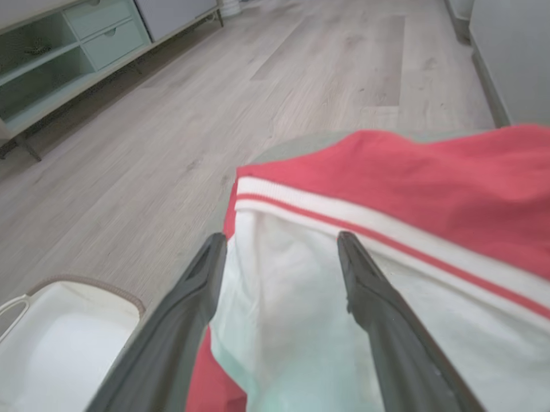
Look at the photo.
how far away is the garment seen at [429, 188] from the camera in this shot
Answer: 4.5 inches
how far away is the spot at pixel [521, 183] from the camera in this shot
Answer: 4.1 inches
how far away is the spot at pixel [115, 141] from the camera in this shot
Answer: 49.3 inches
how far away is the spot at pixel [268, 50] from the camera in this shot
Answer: 68.5 inches
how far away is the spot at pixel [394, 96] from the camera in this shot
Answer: 41.8 inches
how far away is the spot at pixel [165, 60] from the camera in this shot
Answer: 79.7 inches
